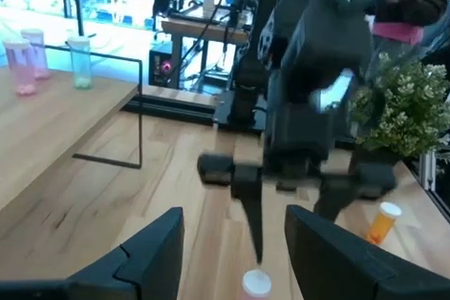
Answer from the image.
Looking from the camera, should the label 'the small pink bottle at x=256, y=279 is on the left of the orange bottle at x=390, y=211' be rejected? no
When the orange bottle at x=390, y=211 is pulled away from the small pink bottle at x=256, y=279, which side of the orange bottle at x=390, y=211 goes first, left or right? right
